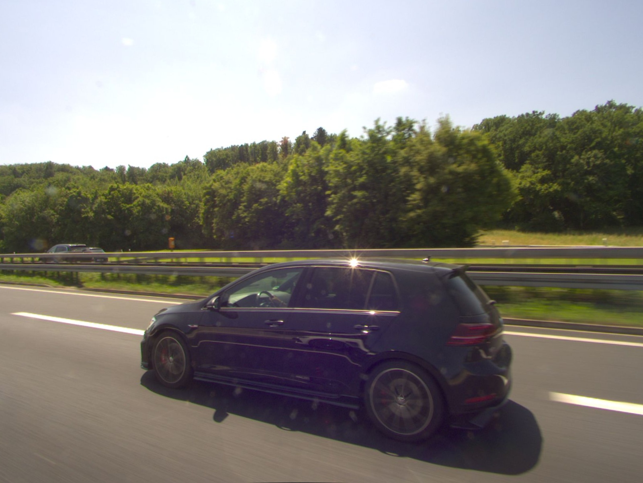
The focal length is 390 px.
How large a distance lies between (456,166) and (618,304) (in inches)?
900

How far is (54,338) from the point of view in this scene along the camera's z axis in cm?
675

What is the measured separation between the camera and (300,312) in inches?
141

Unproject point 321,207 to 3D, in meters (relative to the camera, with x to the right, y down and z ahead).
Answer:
(-0.01, -3.66, 43.96)

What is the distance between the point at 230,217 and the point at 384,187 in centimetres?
2552

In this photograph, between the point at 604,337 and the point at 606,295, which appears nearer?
the point at 604,337

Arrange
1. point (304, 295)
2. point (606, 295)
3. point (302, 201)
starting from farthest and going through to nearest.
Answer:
point (302, 201) → point (606, 295) → point (304, 295)

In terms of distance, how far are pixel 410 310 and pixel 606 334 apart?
20.5ft

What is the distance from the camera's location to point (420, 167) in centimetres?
3274

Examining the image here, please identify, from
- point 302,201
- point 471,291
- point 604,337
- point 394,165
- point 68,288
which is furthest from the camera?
point 302,201

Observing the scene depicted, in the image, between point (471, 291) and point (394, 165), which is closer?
point (471, 291)

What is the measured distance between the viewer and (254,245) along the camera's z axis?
52317 mm

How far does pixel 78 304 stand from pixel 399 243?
2856cm

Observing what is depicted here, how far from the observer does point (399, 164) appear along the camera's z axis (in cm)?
3517

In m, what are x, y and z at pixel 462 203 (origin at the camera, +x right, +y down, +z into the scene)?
(10.57, -2.77, 30.47)

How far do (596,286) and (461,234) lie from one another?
23.9m

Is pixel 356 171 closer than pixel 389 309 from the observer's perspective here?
No

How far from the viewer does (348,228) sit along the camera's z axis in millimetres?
40352

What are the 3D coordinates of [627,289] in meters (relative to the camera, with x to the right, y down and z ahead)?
(6.31, 0.95, 8.57)

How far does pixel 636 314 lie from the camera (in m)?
8.20

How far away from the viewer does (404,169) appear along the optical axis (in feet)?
112

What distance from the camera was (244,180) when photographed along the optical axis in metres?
52.4

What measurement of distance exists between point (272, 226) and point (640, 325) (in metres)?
43.9
